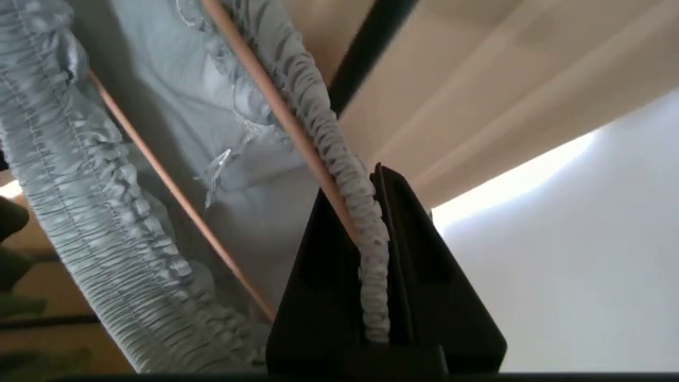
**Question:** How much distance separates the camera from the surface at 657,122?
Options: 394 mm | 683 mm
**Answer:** 683 mm

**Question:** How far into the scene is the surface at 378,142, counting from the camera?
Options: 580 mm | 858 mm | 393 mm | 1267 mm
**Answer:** 858 mm

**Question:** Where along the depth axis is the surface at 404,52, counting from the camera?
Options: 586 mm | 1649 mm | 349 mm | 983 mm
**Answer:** 586 mm

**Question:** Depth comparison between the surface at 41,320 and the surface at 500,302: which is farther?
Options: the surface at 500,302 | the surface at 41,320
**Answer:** the surface at 500,302

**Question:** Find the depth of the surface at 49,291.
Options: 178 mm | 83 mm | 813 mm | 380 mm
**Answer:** 813 mm

